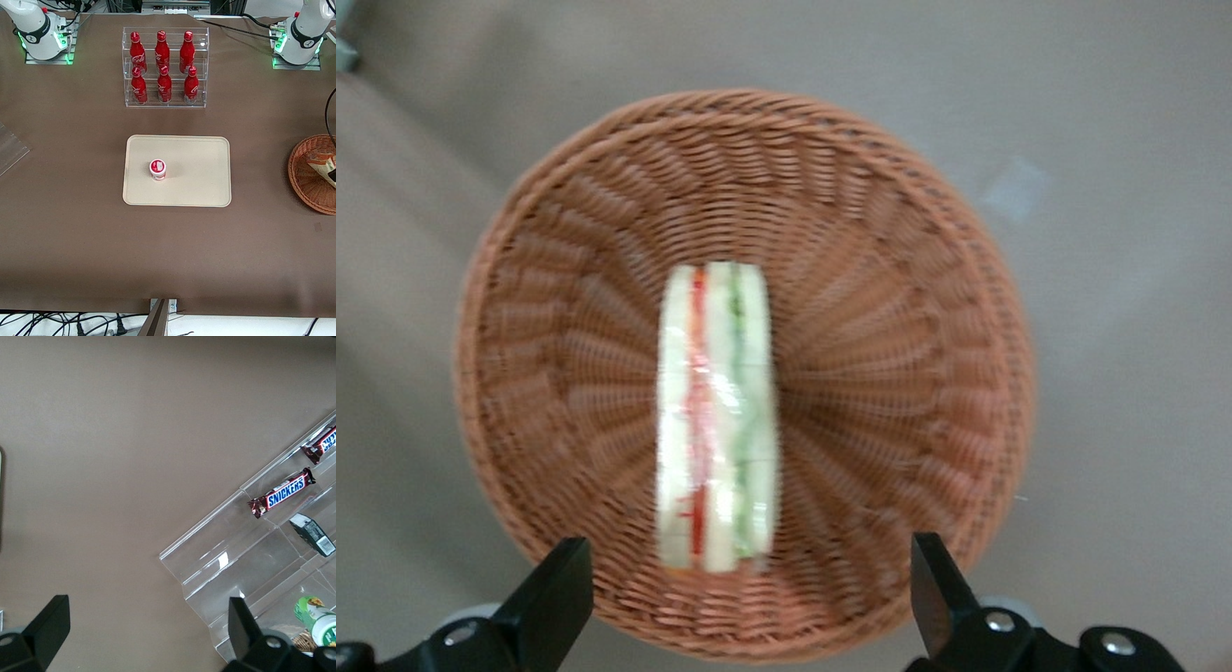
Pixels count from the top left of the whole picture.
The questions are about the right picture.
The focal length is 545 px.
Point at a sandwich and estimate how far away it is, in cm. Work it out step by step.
Pixel: (714, 413)
Edges: (716, 573), (720, 263)
Span in pixels = √((720 − 716)² + (573 − 263)²) = 310 px
Actual span ≈ 13.9 cm
Distance from the camera = focal length × actual span ÷ span in pixels = 545 × 13.9 ÷ 310 = 24.4 cm
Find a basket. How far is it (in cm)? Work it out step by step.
Pixel: (895, 422)
Edges: (527, 555), (954, 195)
Span in pixels = √((954 − 527)² + (555 − 195)²) = 559 px
Actual span ≈ 28.3 cm
Distance from the camera = focal length × actual span ÷ span in pixels = 545 × 28.3 ÷ 559 = 27.6 cm
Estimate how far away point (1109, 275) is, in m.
0.290
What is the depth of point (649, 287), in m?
0.302
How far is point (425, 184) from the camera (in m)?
0.320
